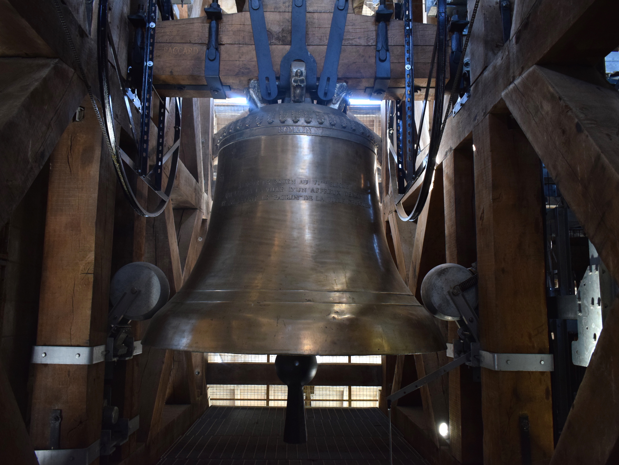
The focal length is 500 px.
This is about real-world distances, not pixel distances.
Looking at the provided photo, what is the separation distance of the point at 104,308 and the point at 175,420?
2023 millimetres

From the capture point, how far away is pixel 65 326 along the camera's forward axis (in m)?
2.54

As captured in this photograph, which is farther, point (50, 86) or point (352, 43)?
point (352, 43)

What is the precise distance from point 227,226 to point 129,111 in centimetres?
114

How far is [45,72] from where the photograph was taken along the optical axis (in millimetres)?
2122

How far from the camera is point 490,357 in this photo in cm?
257

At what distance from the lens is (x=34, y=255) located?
308 cm

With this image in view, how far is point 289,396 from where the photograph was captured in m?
2.50

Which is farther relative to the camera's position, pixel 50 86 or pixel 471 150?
pixel 471 150

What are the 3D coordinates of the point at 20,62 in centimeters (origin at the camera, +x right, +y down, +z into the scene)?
(-125, -74, 217)

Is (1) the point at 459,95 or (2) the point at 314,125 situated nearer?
(2) the point at 314,125

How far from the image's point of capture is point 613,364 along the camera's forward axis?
1527 mm

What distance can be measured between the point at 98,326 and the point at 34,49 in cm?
138

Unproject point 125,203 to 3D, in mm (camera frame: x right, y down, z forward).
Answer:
(-1207, -193, 3291)

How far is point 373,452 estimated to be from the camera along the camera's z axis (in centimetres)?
383

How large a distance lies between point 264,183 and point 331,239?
0.44 m

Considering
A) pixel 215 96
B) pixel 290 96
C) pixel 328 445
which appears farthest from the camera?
pixel 328 445

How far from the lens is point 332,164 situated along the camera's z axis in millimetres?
2485

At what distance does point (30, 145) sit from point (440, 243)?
2.97 metres

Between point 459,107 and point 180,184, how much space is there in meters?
2.55

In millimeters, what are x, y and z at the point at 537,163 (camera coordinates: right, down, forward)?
(1203, -362, 2682)

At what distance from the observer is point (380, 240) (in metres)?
2.55

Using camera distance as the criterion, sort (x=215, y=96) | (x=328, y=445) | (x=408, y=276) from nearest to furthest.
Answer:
(x=215, y=96) < (x=328, y=445) < (x=408, y=276)
